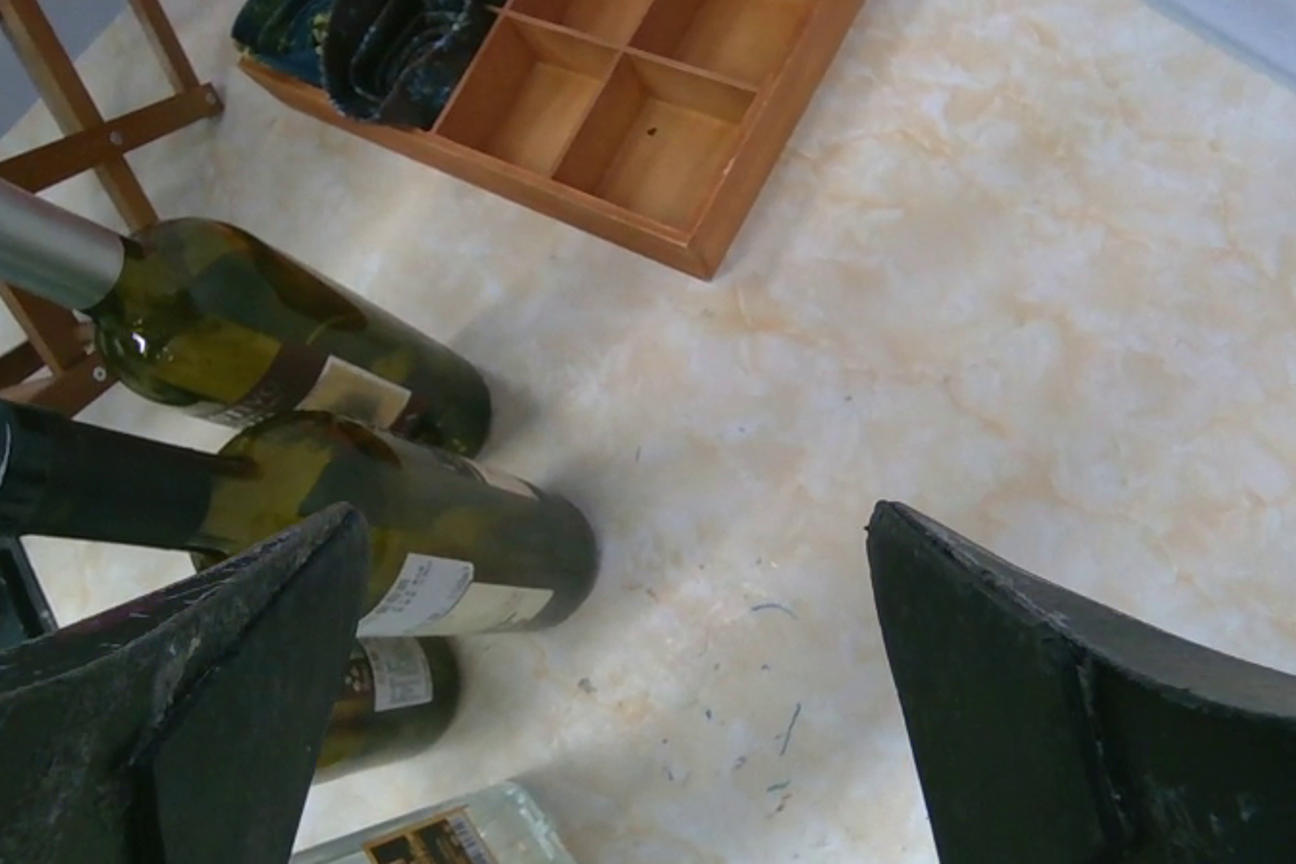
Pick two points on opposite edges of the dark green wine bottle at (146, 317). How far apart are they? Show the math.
Physical span ≈ 6.1 cm
Edges: (125, 382), (179, 219)
Span in the image = √((179 - 125)² + (382 - 219)²) = 172 px
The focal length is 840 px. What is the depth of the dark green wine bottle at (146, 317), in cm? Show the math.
Distance from the camera = focal length · physical span / span in the image = 840 · 6.1 / 172 = 29.8 cm
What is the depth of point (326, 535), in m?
0.127
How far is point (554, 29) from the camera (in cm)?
45.7
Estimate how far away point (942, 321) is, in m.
0.406
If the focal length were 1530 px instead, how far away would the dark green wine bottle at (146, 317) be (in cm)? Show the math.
Distance from the camera = focal length · physical span / span in the image = 1530 · 6.1 / 172 = 54.3 cm
